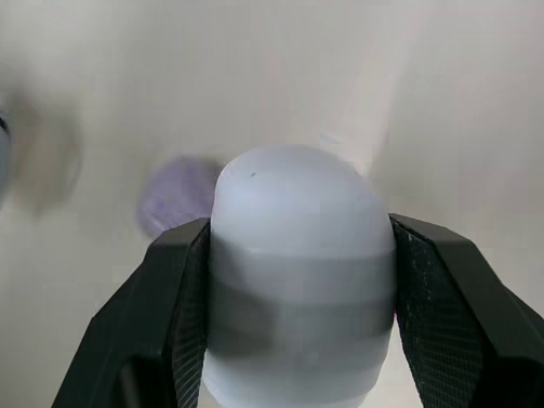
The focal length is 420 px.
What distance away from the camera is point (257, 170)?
0.281ft

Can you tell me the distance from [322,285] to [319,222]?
0.011 m

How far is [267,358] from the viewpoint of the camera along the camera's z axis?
7.9 centimetres

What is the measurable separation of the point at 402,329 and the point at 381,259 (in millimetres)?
17

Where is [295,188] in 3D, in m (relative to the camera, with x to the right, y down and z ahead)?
(0.005, -0.003, 0.081)

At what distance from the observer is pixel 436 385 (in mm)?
72

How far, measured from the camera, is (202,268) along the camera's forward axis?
0.080 metres

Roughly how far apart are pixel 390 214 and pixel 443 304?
0.098 ft

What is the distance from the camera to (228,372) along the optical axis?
0.083 metres

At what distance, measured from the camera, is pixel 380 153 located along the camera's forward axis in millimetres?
171

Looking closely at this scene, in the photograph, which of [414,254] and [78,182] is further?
[78,182]

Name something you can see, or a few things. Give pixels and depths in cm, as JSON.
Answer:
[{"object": "white case lid", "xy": [299, 284], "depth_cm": 7.7}]

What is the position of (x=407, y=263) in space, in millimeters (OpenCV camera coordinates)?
(26, 12, 84)

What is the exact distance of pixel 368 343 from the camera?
0.273 ft

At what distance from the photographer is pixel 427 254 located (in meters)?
0.074

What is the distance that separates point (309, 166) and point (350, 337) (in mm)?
34

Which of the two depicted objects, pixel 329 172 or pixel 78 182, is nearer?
pixel 329 172
